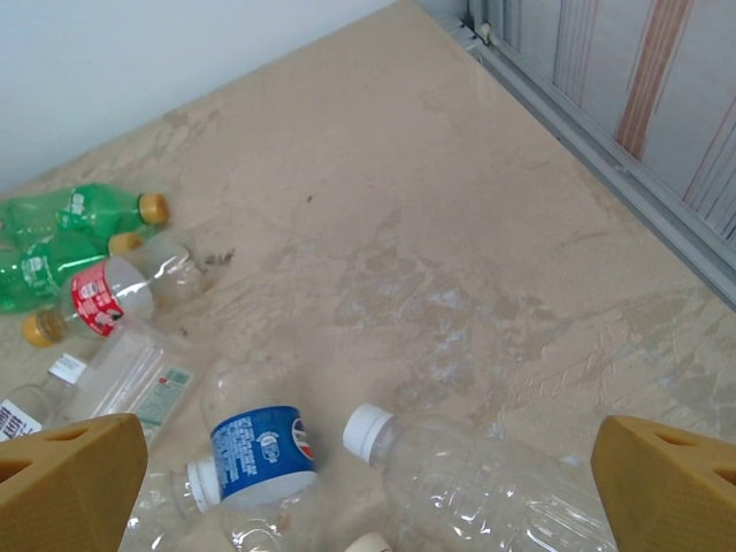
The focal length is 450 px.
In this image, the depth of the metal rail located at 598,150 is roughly 43.0 cm.
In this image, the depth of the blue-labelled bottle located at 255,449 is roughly 25.7 cm.
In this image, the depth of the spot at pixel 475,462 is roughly 23.0 cm.
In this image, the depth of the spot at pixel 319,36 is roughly 57.3 cm.
